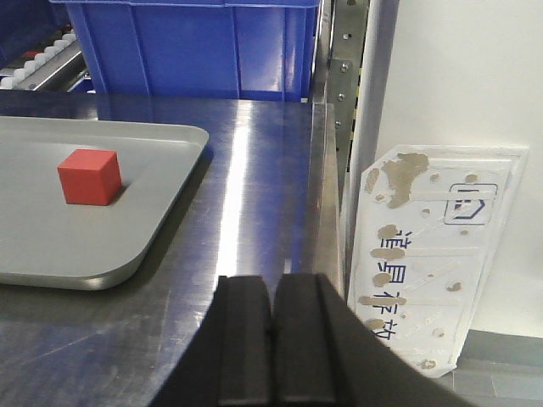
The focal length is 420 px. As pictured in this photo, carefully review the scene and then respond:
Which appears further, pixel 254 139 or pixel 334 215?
pixel 254 139

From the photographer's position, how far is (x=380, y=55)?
0.722 metres

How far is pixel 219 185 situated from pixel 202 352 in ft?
1.034

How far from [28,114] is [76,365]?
432 millimetres

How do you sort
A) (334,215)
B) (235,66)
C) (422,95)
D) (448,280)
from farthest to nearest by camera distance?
(448,280) → (422,95) → (235,66) → (334,215)

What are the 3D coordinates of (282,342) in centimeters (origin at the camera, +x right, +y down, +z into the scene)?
(0.2, 3.1, 8.4)

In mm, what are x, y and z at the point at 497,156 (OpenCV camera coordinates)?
(443, -63, 830)

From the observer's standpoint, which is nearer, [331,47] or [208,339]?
[208,339]

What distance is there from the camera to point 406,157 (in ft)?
2.752

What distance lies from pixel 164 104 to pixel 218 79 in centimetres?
8.4

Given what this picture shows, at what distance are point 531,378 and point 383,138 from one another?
83.5 centimetres

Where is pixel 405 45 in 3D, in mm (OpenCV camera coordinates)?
(224, -241, 708)

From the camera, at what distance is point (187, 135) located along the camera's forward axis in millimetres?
468

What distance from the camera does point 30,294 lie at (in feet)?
0.902

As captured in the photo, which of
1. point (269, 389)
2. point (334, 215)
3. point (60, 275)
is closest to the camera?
point (269, 389)

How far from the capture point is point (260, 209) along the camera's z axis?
360 millimetres

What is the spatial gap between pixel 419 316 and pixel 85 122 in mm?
897

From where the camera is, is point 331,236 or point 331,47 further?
point 331,47

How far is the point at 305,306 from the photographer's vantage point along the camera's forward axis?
0.097m

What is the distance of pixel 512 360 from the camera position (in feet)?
3.795

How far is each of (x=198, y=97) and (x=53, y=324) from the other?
0.414 meters

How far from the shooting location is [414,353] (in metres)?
1.108

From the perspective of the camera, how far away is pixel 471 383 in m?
1.128
